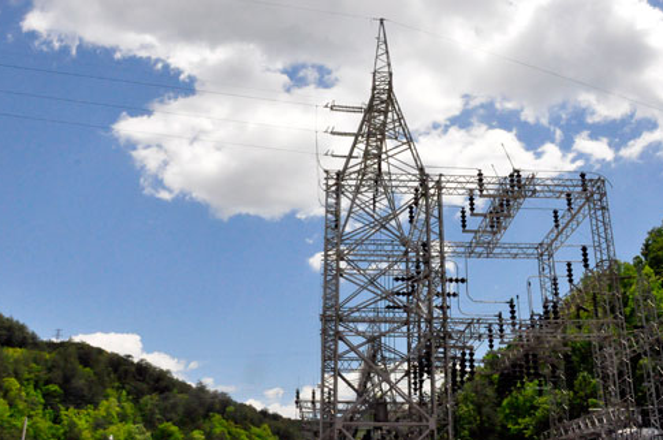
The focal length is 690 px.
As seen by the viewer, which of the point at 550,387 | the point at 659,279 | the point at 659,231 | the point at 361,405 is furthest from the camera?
the point at 659,231

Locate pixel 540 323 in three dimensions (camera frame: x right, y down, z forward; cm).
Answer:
(1110, 548, 3589)

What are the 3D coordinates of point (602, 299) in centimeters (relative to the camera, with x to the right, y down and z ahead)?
(1524, 450, 3797)

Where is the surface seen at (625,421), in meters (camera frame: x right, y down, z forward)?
(14.36, 9.85, 32.75)

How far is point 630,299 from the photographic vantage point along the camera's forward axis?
55135mm

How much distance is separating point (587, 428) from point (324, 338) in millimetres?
14855

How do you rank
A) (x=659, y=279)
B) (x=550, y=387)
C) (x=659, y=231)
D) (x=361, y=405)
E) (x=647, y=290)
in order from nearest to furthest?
(x=361, y=405), (x=550, y=387), (x=647, y=290), (x=659, y=279), (x=659, y=231)

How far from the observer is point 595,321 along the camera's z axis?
34.1 meters

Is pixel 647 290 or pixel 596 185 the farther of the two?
pixel 647 290

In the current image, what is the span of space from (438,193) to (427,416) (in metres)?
11.6

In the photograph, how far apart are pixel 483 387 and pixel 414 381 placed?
40.3 m

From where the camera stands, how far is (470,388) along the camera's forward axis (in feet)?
235

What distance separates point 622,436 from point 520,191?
43.1 feet

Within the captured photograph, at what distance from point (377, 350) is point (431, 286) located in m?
4.52

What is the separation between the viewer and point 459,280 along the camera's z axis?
3764 centimetres

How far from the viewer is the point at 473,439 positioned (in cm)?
6720

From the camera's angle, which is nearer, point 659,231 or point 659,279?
point 659,279

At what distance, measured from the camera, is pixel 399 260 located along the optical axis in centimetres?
3715

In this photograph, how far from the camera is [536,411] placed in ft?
194

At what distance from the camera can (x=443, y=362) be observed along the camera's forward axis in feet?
113

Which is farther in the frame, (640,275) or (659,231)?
(659,231)

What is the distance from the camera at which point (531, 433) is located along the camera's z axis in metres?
58.4

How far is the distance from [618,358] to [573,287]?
446 centimetres
